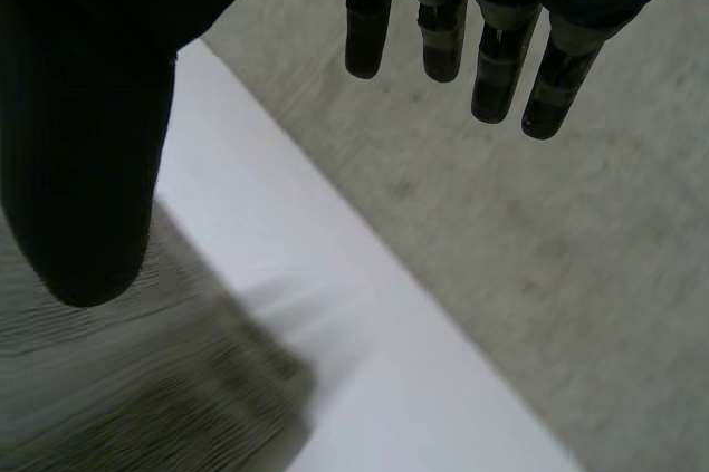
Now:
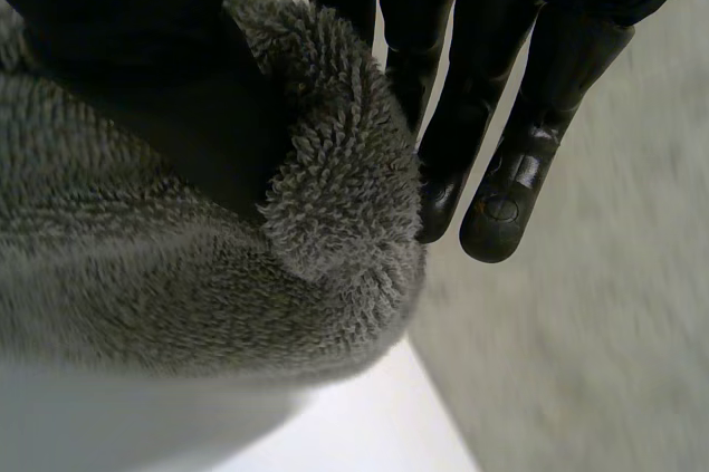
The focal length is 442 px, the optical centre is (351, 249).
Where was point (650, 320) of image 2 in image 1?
[613, 152]
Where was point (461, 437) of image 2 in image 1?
[453, 321]
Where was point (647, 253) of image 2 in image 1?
[597, 83]
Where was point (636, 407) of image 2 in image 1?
[616, 243]
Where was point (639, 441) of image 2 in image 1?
[624, 276]
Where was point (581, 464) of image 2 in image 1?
[573, 315]
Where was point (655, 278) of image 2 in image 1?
[611, 106]
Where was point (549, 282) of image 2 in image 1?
[506, 141]
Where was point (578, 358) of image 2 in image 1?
[550, 211]
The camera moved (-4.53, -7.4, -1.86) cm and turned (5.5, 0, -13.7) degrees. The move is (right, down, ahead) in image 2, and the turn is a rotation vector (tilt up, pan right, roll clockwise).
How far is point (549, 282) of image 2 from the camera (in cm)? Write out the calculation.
Same point in image 1: (506, 141)
Lens distortion: small
Corrected for the turn = (506, 141) rotated by (-5.5, 0, 13.7) degrees = (520, 224)
Shift in y = 224 − 282 = -58 px
Pixels from centre = 224 − 249 = -25 px
Depth = (focal length × move down − pixels from centre × move ahead) ÷ shift = (442 × (-7.4) − (-25) × (-1.86)) ÷ (-58) = (-3270.8 − 46.5) ÷ (-58) = -3317.3 ÷ (-58) = 57.2 cm
